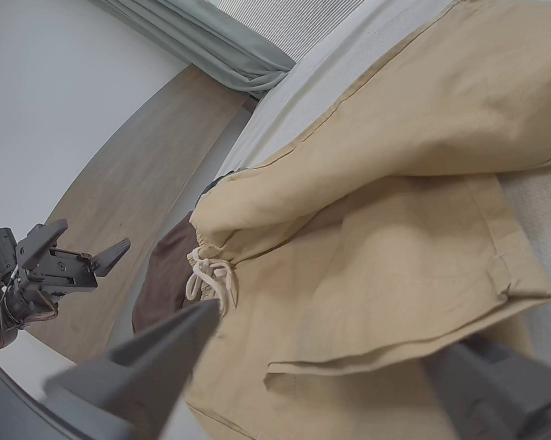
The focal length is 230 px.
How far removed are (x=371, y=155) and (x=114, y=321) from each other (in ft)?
3.076

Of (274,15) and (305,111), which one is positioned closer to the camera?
(305,111)

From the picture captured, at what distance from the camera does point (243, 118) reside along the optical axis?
3.886ft

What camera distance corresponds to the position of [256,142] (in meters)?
0.529

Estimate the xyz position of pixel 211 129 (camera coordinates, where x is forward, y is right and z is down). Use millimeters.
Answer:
(1076, -325, -433)

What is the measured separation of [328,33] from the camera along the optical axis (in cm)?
90.5

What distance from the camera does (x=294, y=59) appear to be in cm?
108.4

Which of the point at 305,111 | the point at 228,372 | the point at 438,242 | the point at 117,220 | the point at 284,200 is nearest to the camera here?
the point at 438,242

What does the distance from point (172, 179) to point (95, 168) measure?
31.9cm

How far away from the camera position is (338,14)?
808 millimetres

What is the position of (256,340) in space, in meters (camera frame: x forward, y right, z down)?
(0.172, -0.016, 0.093)

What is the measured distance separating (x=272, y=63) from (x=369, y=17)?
82.0 centimetres

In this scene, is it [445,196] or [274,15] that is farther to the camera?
[274,15]

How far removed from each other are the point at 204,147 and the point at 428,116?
1.087m

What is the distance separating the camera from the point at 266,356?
0.153 meters

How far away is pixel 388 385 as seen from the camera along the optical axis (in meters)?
0.080

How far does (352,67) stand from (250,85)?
3.204 feet

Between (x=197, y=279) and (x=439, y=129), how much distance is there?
11.89 inches

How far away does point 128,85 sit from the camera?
934 millimetres

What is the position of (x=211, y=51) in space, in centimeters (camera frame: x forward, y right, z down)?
(99.9, -36.0, -85.1)

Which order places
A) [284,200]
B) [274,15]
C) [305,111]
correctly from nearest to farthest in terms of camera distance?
1. [284,200]
2. [305,111]
3. [274,15]

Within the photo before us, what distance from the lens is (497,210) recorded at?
6.6 cm

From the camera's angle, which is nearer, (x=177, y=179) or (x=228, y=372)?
(x=228, y=372)
